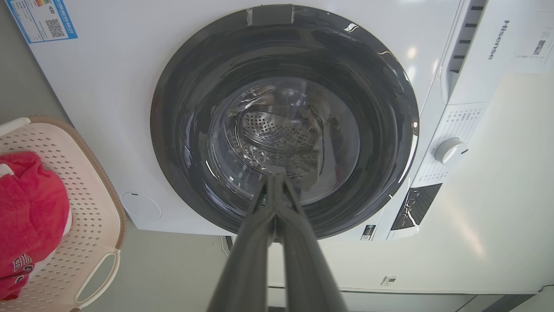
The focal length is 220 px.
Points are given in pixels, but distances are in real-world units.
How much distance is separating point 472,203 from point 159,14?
3.081ft

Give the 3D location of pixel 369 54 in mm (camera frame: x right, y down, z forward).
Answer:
(152, -168, 363)

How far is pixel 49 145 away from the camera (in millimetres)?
385

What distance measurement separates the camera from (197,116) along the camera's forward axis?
432 mm

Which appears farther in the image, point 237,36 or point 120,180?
point 120,180

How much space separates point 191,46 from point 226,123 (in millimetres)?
163

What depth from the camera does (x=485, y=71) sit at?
0.418m

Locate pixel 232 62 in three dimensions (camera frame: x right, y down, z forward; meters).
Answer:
(-0.076, -0.160, 0.377)

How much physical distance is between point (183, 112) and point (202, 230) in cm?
43.6

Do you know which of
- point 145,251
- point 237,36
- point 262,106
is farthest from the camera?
point 145,251

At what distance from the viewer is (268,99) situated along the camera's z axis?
46.1 centimetres

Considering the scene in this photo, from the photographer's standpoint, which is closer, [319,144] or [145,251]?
[319,144]

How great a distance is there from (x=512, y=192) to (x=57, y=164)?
46.12 inches

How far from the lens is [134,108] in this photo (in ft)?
1.520

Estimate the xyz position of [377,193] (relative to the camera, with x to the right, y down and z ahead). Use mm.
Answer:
(222, 82, 481)

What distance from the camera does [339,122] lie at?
45.0 cm

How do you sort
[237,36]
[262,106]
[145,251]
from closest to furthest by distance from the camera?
[237,36] → [262,106] → [145,251]

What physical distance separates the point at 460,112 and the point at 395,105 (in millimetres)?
189

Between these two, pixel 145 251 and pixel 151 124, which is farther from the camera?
pixel 145 251

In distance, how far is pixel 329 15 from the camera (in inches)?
13.48

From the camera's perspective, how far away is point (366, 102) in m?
0.404

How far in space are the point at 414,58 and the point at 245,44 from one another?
12.05 inches

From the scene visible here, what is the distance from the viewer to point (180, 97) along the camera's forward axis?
40.2 centimetres
